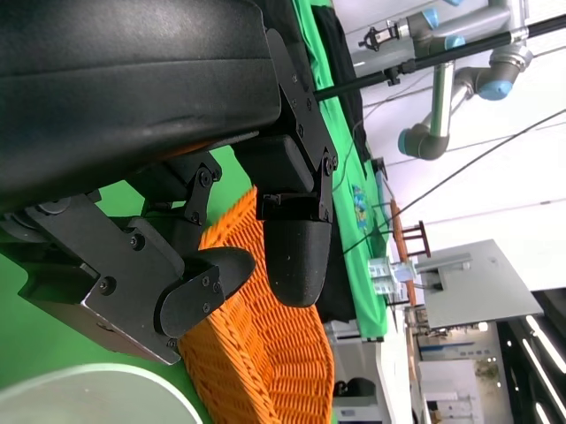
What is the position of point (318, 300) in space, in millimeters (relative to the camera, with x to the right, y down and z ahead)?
(83, 245, 963)

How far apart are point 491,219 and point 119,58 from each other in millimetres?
2236

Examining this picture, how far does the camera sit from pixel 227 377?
0.294m

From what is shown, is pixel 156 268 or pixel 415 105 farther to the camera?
pixel 415 105

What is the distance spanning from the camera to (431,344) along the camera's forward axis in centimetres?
459.1

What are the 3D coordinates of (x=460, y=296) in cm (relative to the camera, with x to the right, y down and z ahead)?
(64.6, 31.5, 129.2)

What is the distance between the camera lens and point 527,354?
14.506 ft

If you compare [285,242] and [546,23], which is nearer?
[285,242]

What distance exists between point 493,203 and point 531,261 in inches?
18.39

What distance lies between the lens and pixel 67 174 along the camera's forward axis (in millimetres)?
60

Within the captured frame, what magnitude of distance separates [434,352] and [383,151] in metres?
3.717

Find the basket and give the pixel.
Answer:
(257, 354)

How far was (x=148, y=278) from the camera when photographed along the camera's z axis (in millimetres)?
91

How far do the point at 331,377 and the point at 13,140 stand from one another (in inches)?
18.42

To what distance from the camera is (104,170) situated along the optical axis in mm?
65

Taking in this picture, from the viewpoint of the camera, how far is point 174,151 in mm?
74

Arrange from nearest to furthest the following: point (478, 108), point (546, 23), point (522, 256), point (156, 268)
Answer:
point (156, 268) < point (546, 23) < point (478, 108) < point (522, 256)

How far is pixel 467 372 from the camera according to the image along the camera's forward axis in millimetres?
4435
